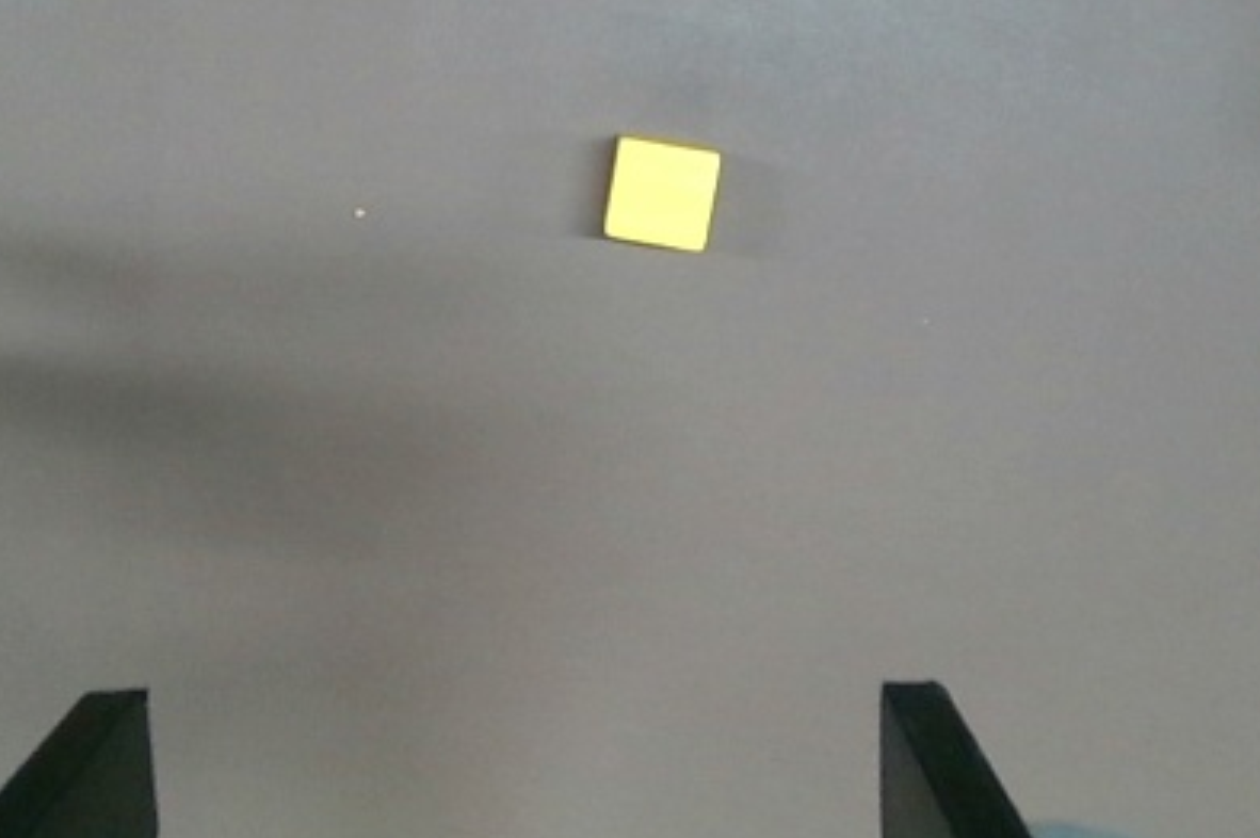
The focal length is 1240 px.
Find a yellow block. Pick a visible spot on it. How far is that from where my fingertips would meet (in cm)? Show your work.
Where the fingertips would meet: pixel (518, 708), depth ≈ 16.4 cm
Yellow block: pixel (666, 180), depth ≈ 60.2 cm
Ahead = object depth - fingertip depth = 60.2 - 16.4 = 43.8 cm
Right of the fingertips ≈ 4.3 cm
Down from the fingertips ≈ -9.7 cm
Total distance = sqrt(ahead^2 + right^2 + down^2) = sqrt(43.8^2 + 4.3^2 + (-9.7)^2) = 45.1 cm
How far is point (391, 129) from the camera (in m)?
0.65
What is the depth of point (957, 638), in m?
0.68
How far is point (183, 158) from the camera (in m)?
0.65
